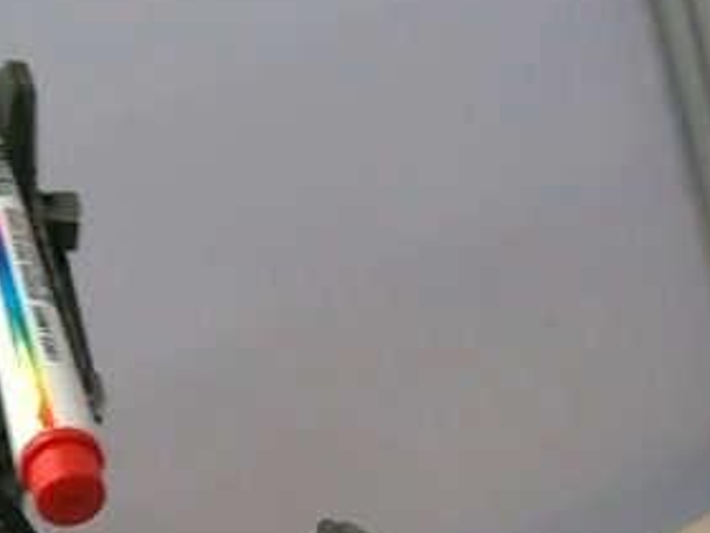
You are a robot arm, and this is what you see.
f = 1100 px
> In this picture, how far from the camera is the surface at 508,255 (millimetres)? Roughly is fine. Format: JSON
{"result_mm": 882}
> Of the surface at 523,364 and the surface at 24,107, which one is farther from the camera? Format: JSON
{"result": "surface at 523,364"}
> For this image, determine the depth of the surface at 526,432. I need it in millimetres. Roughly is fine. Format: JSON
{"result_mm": 907}
